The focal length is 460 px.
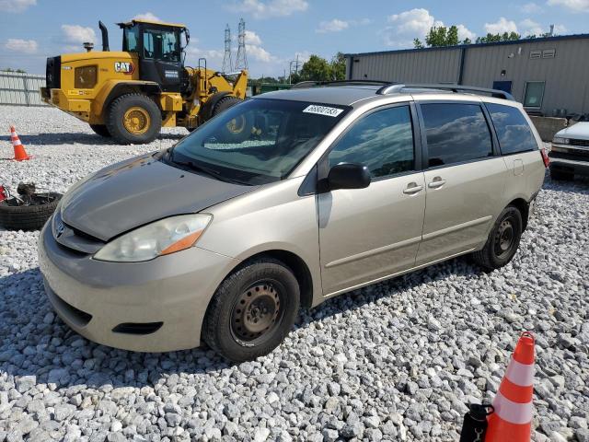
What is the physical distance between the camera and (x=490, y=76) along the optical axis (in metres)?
21.3

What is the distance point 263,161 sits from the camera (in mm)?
3266

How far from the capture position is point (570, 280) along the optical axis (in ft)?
15.1

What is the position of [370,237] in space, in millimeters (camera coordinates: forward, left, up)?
(3379, -558, -118)

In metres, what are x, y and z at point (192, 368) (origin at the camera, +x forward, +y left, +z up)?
(2.95, 0.65, -0.95)

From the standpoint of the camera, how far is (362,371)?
3.03 metres

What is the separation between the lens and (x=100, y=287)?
99.3 inches

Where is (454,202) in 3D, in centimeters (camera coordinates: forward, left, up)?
(392, -136, 16)

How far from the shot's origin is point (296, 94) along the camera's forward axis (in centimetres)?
391

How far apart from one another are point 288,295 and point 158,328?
873 mm

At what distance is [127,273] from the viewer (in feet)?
8.23

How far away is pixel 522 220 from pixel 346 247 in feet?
8.64

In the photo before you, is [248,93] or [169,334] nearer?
[169,334]

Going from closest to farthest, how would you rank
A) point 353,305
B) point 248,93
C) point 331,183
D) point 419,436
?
point 419,436
point 331,183
point 353,305
point 248,93

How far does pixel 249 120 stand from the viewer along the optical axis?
3918mm

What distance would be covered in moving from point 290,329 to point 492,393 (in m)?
1.37

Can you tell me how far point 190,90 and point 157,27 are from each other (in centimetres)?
205

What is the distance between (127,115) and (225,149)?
9279 millimetres

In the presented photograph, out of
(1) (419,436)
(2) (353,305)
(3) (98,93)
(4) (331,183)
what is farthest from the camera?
(3) (98,93)

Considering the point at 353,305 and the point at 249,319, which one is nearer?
the point at 249,319

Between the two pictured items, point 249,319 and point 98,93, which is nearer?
point 249,319

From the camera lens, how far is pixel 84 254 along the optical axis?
105 inches

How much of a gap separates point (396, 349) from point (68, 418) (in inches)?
83.6
